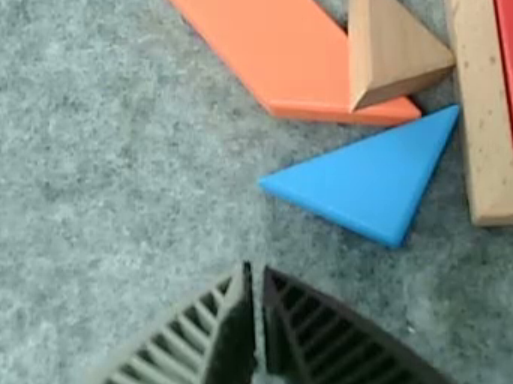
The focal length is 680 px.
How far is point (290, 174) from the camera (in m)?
0.148
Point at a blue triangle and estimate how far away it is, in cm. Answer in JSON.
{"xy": [372, 176], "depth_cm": 14.7}
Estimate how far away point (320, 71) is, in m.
0.156
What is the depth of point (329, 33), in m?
0.159
